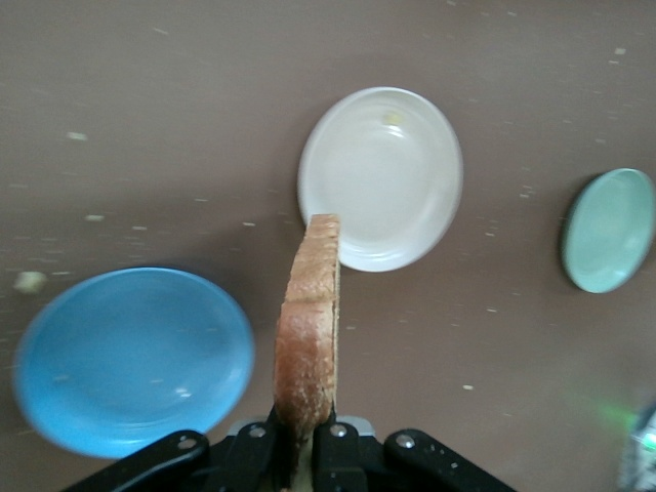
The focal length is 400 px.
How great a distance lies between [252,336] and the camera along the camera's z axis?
43.9 cm

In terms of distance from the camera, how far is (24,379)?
33.8 centimetres

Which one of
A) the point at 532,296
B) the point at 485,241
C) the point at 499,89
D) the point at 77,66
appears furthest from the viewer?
the point at 532,296

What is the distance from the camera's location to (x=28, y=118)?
1.033 feet

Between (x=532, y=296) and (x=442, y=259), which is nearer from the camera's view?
(x=442, y=259)

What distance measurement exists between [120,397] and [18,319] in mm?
117

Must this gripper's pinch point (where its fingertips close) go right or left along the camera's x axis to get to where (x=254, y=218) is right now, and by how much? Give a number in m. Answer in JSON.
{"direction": "left", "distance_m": 0.068}

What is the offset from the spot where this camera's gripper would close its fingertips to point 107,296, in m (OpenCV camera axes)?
(-0.194, -0.020, 0.195)

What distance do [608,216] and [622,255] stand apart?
3.11 inches

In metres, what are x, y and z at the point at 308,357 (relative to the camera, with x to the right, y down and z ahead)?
(-0.007, 0.033, 0.123)

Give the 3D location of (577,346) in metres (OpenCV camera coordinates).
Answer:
(0.432, 0.169, 0.691)

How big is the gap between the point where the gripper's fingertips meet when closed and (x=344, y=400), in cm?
37.3

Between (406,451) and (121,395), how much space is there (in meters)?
0.380

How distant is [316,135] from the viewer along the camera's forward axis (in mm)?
403

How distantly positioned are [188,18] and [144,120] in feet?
0.314

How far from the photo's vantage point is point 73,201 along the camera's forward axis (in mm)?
341

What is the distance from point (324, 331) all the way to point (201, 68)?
12.59 inches

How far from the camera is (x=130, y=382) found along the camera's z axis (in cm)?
39.4

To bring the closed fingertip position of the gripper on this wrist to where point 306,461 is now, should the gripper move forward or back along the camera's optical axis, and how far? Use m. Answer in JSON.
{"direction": "back", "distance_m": 0.042}

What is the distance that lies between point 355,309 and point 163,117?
29.2 cm

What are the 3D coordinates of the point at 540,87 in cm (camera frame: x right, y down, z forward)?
(27.4, -21.4, 51.6)

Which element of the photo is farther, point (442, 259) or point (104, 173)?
point (442, 259)

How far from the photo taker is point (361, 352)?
50.3 centimetres

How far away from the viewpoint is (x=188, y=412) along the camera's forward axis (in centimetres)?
41.9

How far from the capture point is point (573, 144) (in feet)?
1.855

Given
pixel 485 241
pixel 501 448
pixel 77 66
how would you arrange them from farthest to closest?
pixel 501 448 → pixel 485 241 → pixel 77 66
